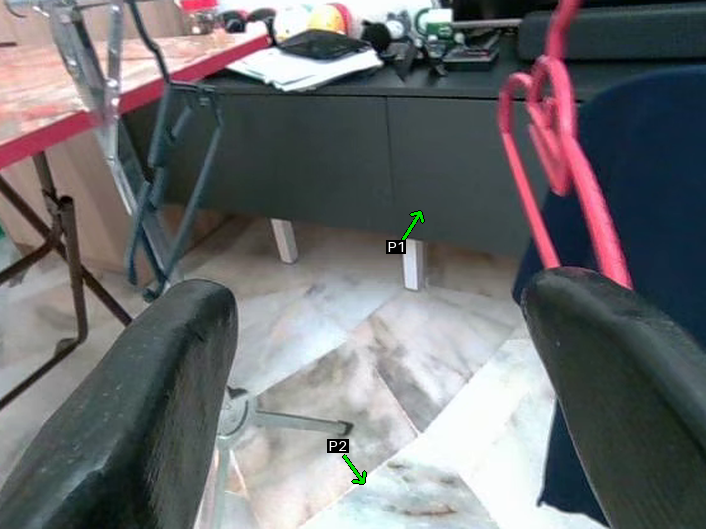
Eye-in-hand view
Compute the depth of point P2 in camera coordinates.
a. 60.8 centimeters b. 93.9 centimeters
b
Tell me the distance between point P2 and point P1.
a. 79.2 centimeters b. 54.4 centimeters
b
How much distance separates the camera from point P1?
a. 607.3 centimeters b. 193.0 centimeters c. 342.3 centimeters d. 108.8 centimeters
d
